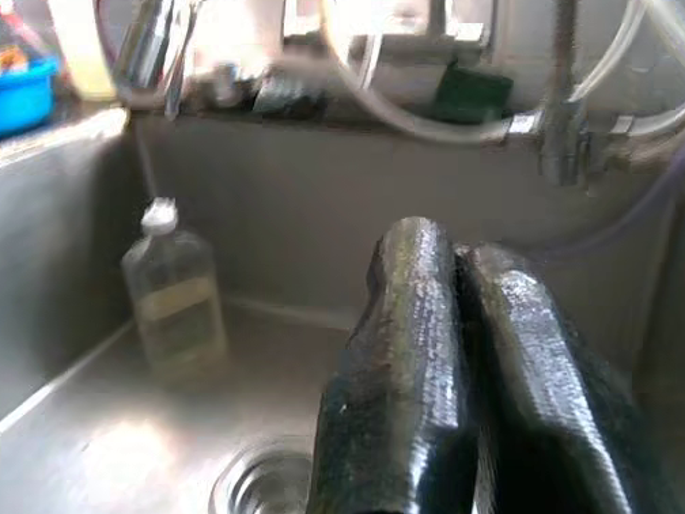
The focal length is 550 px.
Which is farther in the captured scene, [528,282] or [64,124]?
[64,124]

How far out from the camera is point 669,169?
1.299ft

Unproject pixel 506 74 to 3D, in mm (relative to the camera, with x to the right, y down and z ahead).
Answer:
(143, -160, 464)

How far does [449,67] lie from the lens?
0.47 m

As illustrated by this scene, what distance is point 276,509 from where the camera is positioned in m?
0.44

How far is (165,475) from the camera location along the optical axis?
1.547ft

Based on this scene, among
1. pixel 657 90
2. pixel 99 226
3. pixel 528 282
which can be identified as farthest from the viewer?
pixel 99 226

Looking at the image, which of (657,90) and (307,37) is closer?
(657,90)

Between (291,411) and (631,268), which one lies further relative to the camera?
(291,411)

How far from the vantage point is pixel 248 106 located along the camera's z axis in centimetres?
53.8

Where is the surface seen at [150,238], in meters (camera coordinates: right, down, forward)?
(-0.174, -0.018, 0.506)

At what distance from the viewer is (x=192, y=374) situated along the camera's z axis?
56.1 centimetres

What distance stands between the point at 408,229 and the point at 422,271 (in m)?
0.01

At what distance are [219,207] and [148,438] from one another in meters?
0.24

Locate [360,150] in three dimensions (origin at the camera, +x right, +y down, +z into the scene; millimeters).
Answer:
(17, -100, 505)

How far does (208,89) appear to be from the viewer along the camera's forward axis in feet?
1.79

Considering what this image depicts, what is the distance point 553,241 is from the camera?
0.46 meters

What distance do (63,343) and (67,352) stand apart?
1.1cm

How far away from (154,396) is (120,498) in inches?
4.31

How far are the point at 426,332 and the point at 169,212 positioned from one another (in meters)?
0.47

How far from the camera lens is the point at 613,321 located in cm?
47.2

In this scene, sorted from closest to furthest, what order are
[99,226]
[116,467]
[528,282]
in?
[528,282]
[116,467]
[99,226]

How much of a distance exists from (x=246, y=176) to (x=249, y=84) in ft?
0.30
